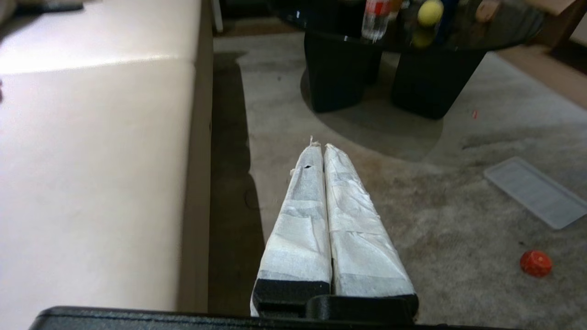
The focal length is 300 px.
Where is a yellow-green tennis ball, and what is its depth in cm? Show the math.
Pixel: (434, 15)
Edge pixels: (418, 13), (442, 13)
Span in the image = 442 - 418 = 24 px
Actual span ~ 6.9 cm
Depth = focal length * actual span / span in the image = 300 * 6.9 / 24 = 86.2 cm
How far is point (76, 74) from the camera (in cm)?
66.3
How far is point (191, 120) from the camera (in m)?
0.579
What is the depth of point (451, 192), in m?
0.996
